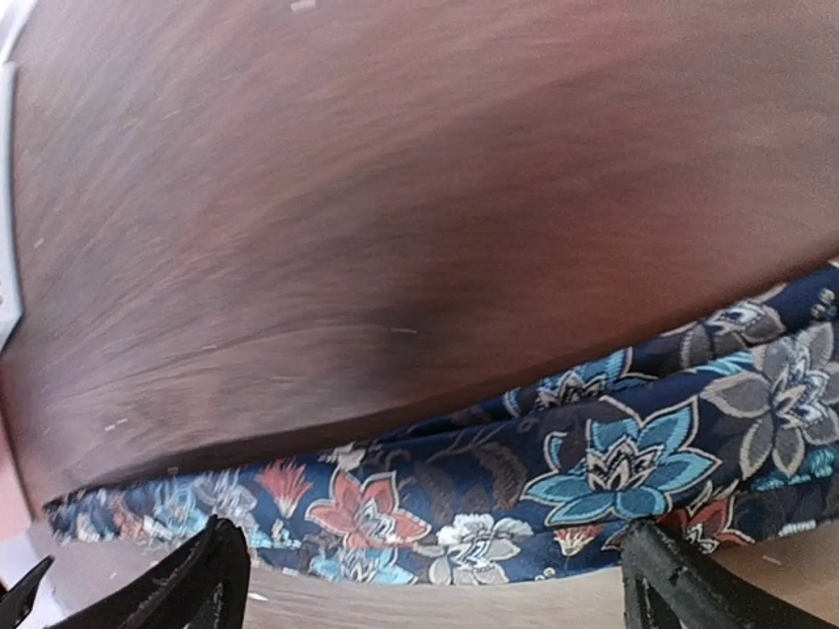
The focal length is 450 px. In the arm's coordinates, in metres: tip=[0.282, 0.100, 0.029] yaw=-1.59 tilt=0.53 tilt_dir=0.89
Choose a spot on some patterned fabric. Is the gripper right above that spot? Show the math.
Patterned fabric: pixel (700, 429)
Going straight down, the gripper lands at: (451, 527)
Offset right in the picture ≈ 0.054 m
Offset up in the picture ≈ 0.030 m
Picture right, in the arm's axes = (cos(yaw), sin(yaw)) = (cos(-1.59), sin(-1.59)) = (-0.019, -1.000)
Picture up, in the arm's axes = (-sin(yaw), cos(yaw)) = (1.000, -0.019)
Move = offset right × picture right + offset up × picture up = 0.054 × (-0.019, -1.000) + 0.030 × (1.000, -0.019) = (0.029, -0.055) m
Goal = tip + move = (0.282, 0.100) + (0.029, -0.055) = (0.311, 0.045) m
Length of the move = √(0.029² + (-0.055)²) = 0.062 m
Lined up (within 0.02 m)? 0.062 ≥ 0.02, so no
